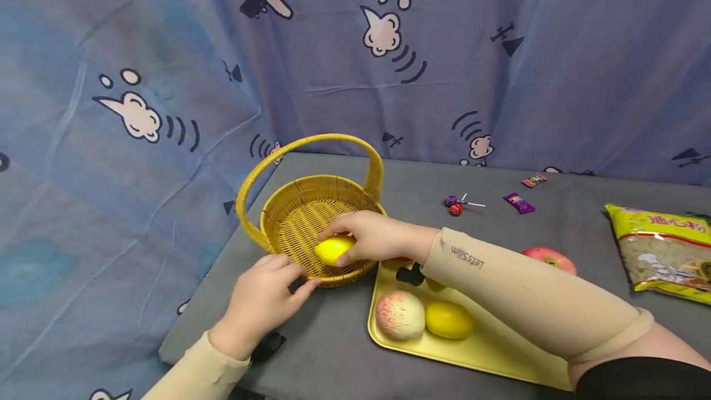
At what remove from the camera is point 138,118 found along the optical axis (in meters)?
0.39

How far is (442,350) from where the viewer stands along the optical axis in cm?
39.9

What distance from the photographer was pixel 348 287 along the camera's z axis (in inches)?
19.27

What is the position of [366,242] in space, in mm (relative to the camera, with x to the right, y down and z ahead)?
(31, 65, 371)

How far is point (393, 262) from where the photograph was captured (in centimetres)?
51.0

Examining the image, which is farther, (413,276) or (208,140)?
(208,140)

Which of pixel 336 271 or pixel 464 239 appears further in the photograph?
pixel 336 271

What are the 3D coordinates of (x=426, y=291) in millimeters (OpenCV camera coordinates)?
(142, 173, 456)

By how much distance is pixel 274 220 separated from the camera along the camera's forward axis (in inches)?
22.79

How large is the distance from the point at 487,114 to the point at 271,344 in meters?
0.65

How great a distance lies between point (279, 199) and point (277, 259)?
0.21 metres

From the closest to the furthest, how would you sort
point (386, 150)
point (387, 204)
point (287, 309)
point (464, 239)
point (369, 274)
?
1. point (464, 239)
2. point (287, 309)
3. point (369, 274)
4. point (387, 204)
5. point (386, 150)

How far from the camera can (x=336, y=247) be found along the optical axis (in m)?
0.44

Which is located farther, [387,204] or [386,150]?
[386,150]

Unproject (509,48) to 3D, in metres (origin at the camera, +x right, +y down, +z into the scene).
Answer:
(0.285, -0.292, 0.460)

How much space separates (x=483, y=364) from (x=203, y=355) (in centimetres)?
38.7

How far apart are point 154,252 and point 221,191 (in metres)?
0.19

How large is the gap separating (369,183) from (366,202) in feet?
0.19

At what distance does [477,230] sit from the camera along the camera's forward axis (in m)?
0.55

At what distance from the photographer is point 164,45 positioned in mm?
397

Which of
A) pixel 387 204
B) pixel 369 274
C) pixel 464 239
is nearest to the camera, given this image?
pixel 464 239

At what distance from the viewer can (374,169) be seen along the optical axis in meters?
0.48

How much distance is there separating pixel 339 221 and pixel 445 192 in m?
0.34
